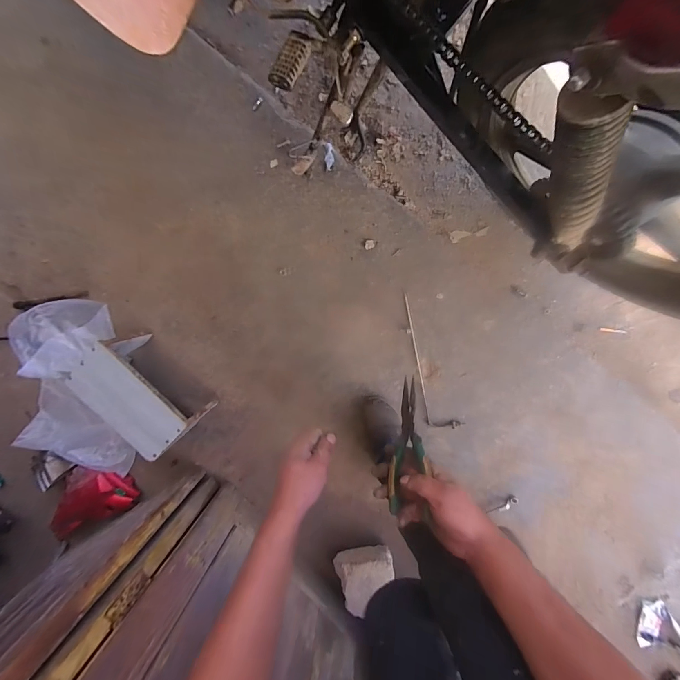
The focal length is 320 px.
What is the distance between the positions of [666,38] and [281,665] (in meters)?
1.124

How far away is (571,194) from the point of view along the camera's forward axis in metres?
0.346

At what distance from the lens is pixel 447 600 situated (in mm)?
491

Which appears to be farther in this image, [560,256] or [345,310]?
[345,310]

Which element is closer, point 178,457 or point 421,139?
point 421,139

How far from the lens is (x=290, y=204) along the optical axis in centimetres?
87.2

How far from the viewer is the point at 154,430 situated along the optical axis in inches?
30.95

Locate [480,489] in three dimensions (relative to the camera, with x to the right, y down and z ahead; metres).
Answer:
(0.422, 0.449, 0.950)

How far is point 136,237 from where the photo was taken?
3.077ft

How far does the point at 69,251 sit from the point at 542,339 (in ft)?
4.618

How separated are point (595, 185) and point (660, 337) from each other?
806mm

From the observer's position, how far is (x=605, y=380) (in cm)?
88.6

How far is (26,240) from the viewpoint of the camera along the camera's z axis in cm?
96.1

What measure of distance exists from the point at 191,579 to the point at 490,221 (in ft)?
3.830

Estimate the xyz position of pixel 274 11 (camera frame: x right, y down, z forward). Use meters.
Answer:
(-0.108, -0.538, 0.520)

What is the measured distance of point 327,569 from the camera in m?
1.020

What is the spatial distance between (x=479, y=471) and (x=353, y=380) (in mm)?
463

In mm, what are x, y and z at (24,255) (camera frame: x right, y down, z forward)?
(-953, -256, 958)

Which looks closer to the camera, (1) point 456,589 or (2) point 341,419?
(1) point 456,589

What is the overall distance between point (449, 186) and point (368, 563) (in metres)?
1.112

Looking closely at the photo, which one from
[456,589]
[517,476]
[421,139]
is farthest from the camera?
[517,476]

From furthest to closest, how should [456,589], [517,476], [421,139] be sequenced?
1. [517,476]
2. [421,139]
3. [456,589]

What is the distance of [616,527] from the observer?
938 millimetres
